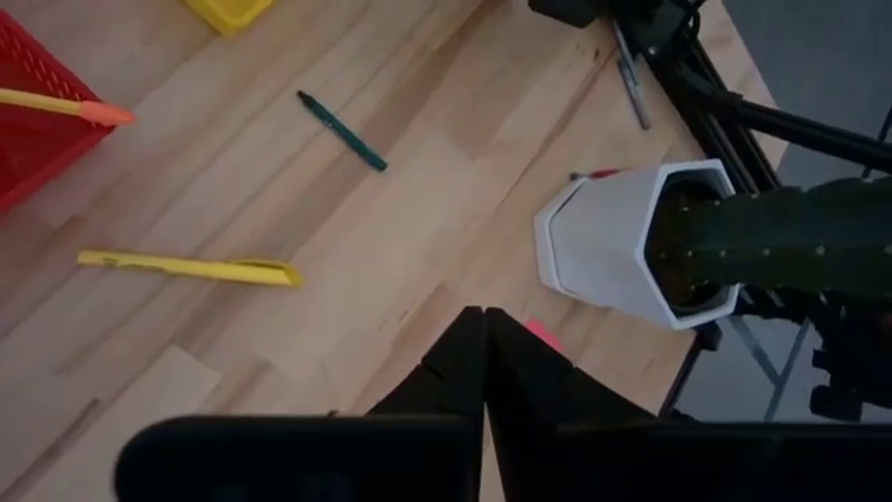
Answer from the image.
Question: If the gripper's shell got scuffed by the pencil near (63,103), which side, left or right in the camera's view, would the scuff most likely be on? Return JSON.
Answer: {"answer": "left"}

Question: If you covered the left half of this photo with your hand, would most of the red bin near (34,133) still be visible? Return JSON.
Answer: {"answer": "no"}

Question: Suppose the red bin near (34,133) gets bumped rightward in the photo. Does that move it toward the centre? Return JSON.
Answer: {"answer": "yes"}

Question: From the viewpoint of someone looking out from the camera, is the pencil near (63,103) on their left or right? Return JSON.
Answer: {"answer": "left"}

